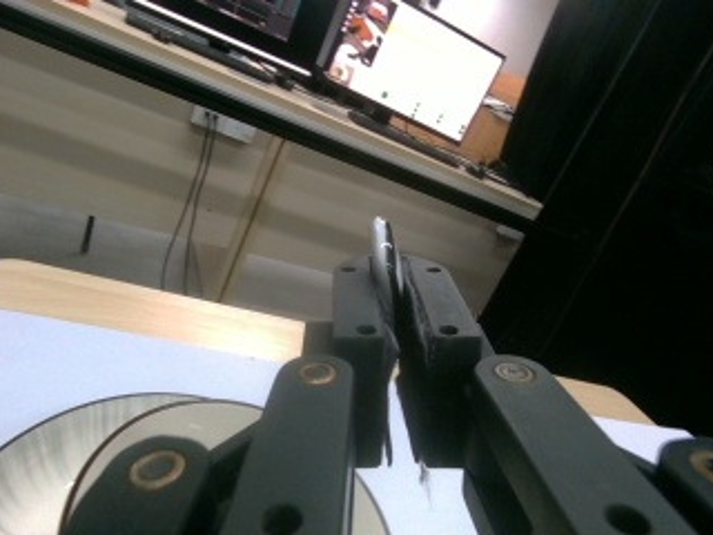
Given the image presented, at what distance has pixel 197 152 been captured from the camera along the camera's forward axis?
4.120 feet

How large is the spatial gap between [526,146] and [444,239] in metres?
0.630

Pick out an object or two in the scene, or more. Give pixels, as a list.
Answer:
- handle (384,259)

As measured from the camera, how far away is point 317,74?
5.215 feet

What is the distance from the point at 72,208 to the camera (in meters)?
1.209

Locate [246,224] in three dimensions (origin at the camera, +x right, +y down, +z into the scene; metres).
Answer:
(-0.329, -0.130, 1.434)

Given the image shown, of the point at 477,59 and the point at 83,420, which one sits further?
the point at 477,59

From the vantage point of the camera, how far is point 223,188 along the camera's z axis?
134.7 centimetres

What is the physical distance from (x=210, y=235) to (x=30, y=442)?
1258mm

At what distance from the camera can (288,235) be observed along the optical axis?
152.4cm

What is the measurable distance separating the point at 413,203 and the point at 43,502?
1512mm

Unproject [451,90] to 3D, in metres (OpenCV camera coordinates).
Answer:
(0.343, -0.645, 1.768)

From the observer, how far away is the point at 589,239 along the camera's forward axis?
143.6 centimetres

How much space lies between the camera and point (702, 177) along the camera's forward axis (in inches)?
52.87

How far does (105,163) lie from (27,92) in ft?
0.714

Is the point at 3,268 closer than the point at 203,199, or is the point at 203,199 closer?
the point at 3,268

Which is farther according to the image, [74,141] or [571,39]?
[571,39]

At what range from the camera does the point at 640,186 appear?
1.349 meters
